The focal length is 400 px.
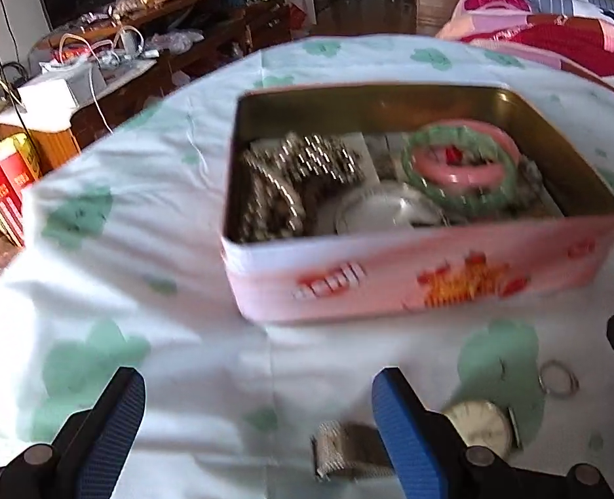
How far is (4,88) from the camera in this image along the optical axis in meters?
0.934

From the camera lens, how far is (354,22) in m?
2.724

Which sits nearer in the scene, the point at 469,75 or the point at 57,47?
the point at 469,75

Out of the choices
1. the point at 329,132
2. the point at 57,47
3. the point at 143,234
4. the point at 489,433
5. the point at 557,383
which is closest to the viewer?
the point at 489,433

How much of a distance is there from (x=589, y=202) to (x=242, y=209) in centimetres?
19.1

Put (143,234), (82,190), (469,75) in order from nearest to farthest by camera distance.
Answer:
(143,234), (82,190), (469,75)

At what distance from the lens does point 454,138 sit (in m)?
0.226

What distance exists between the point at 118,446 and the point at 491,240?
14.7 centimetres

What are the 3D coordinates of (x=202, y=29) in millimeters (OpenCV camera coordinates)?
(-388, -878, 1387)

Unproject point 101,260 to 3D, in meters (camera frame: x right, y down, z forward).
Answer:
(-0.105, 0.005, 0.188)

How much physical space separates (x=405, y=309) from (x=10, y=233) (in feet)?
4.117

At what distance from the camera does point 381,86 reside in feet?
0.827

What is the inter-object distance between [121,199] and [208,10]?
1.599 metres

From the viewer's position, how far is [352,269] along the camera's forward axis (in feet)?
0.505

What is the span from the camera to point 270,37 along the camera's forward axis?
5.653ft

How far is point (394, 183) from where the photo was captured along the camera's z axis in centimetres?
24.0

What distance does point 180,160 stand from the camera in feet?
0.860

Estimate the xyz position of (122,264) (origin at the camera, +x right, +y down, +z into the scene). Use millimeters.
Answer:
(-93, 7, 190)

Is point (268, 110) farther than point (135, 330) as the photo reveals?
Yes

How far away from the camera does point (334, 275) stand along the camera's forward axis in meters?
0.156

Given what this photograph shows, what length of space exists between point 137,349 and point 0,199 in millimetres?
1140

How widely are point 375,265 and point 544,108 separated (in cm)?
29.3

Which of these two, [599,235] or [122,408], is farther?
[599,235]
